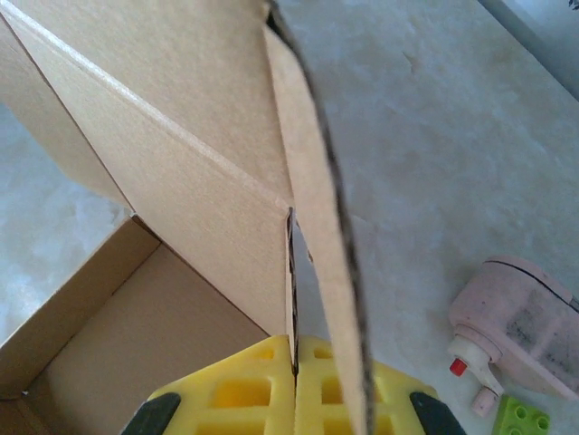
Operator: Of the green toy brick at (520, 419) and the spot at (515, 16), which one is farther from the camera?
Robot: the spot at (515, 16)
Operator: Find the depth of the spot at (135, 287).
Robot: around 11.1 inches
Operator: I need the actual distance from the green toy brick at (520, 419) to the spot at (135, 287), not the on-screen one.
Robot: around 12.0 inches
Operator: Tell me by how much the spot at (539, 171) is farther from the camera than the spot at (561, 386).
Robot: around 4.1 inches
Operator: distance from camera to the spot at (392, 378)?
Robot: around 2.7 inches
